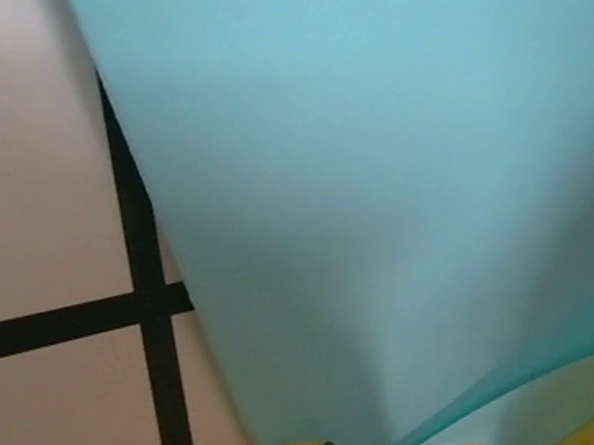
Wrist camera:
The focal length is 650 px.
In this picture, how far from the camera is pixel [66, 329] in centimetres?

7.8 centimetres.

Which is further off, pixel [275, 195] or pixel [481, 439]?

Pixel [481, 439].

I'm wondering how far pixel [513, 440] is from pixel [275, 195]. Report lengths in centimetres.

6.6 centimetres.

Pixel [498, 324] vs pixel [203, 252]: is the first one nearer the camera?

No.

